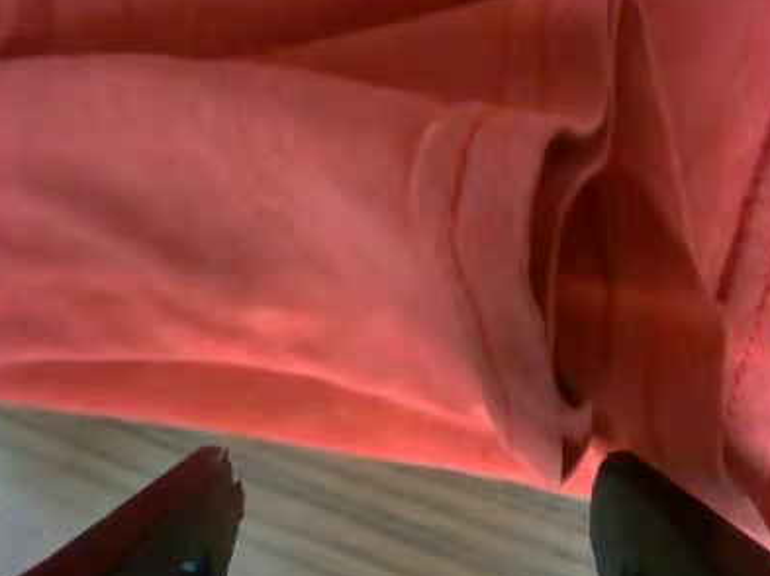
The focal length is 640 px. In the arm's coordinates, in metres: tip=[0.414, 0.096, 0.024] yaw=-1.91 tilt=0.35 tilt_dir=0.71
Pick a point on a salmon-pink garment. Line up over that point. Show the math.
Salmon-pink garment: at (430, 181)
Going straight down, the gripper lands at: (457, 399)
Offset right in the image ≈ -0.001 m
Offset up in the image ≈ 0.043 m
Image right, in the arm's axes = (cos(yaw), sin(yaw)) = (cos(-1.91), sin(-1.91)) = (-0.333, -0.943)
Image up, in the arm's axes = (-sin(yaw), cos(yaw)) = (0.943, -0.333)
Move = offset right × image right + offset up × image up = -0.001 × (-0.333, -0.943) + 0.043 × (0.943, -0.333) = (0.041, -0.013) m
Goal = tip + move = (0.414, 0.096) + (0.041, -0.013) = (0.455, 0.083) m
Distance to move = √(0.041² + (-0.013)²) = 0.043 m
Lined up already (within 0.02 m)? 0.043 ≥ 0.02, so no
